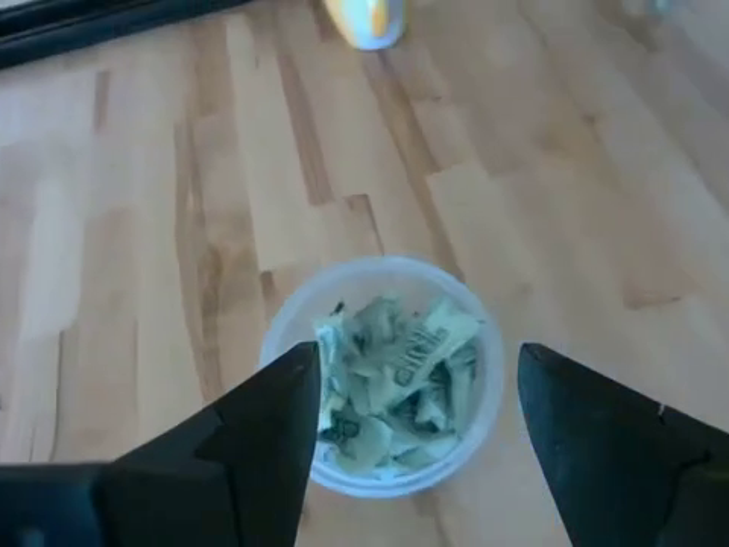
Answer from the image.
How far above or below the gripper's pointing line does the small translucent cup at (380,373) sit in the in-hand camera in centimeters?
Down: 5.6cm.
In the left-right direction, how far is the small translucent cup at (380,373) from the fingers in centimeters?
Left: 0.9cm.
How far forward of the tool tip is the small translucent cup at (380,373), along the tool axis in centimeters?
9.0cm.
